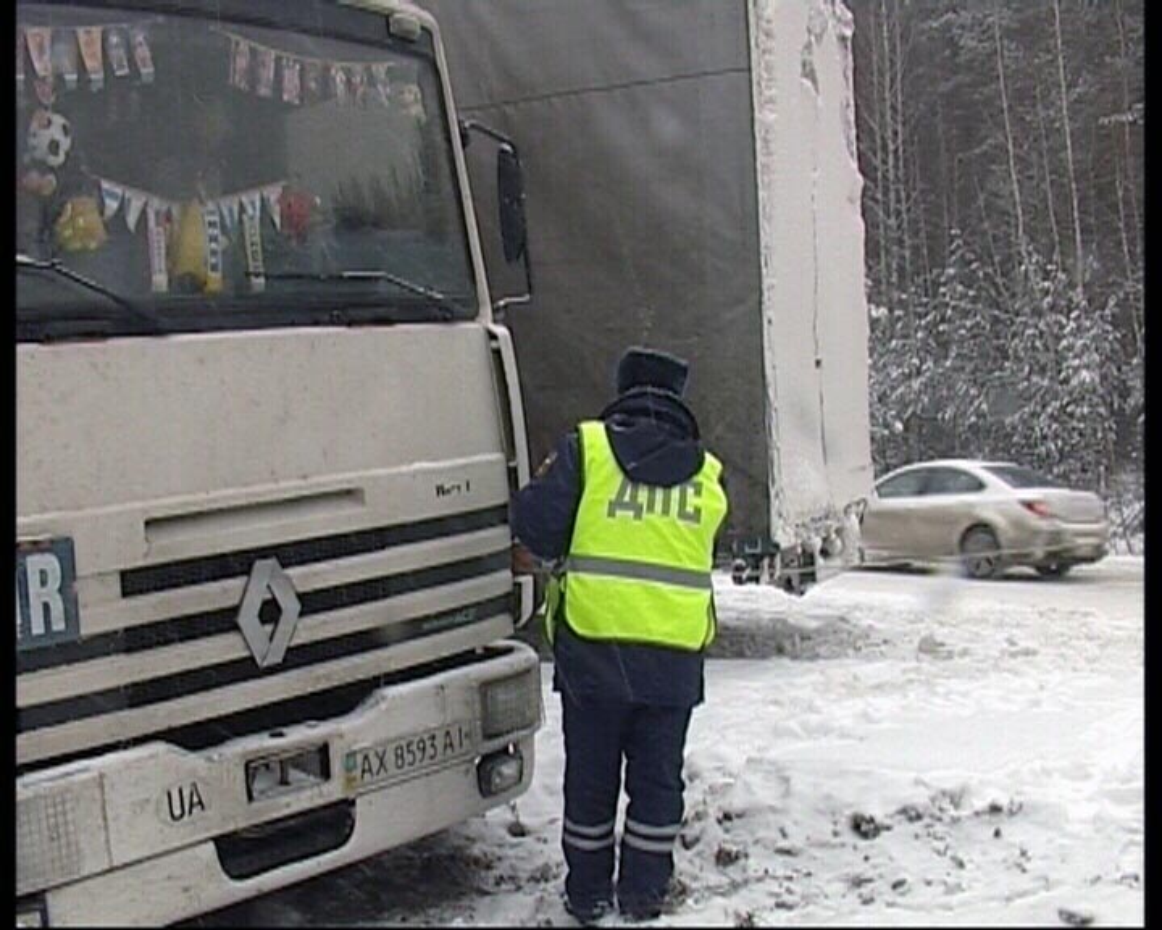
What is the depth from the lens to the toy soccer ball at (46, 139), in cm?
366.2
